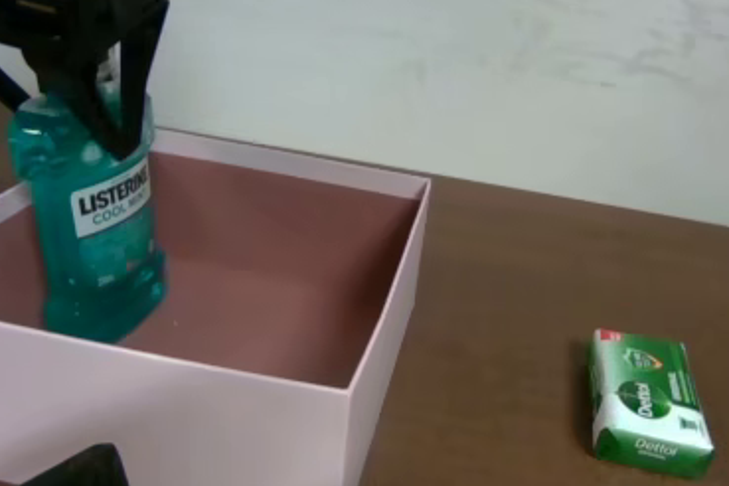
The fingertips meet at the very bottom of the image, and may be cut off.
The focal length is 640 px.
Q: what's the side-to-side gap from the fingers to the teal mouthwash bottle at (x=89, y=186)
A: Left: 16 centimetres
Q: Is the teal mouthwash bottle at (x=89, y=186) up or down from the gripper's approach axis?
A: Down
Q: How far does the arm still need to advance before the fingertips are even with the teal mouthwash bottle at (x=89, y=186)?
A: 21 centimetres
